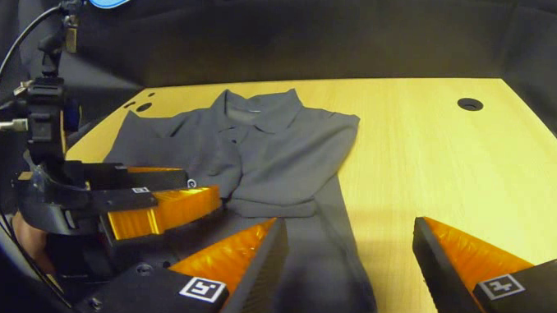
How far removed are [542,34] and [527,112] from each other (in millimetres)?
231

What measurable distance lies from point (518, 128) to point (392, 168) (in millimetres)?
257

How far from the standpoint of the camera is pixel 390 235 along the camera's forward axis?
0.823 ft

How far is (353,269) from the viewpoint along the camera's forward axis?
0.708 ft

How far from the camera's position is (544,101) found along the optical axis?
39.6 cm

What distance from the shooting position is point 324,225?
26.4 centimetres

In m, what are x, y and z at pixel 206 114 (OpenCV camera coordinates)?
(-0.170, -0.102, 0.595)

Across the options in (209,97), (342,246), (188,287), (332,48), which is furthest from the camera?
(209,97)

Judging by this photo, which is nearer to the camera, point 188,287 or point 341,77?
point 188,287

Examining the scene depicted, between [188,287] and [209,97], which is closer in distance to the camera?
[188,287]

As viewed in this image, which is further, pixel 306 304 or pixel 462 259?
pixel 306 304

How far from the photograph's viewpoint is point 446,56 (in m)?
0.454

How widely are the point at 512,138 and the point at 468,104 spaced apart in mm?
147

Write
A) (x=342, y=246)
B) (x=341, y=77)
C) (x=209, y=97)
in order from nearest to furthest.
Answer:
(x=342, y=246)
(x=341, y=77)
(x=209, y=97)

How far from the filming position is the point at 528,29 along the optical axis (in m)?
0.307

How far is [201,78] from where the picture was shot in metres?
0.696

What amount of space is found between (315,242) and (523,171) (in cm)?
29.6

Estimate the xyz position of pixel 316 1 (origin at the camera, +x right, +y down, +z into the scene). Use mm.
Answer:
(58, -339, 427)

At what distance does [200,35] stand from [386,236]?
609 mm

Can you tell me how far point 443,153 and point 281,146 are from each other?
240mm

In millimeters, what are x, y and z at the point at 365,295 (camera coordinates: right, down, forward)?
(64, 142, 194)

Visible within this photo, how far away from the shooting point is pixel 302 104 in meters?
0.547

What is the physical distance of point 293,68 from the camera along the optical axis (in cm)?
59.8
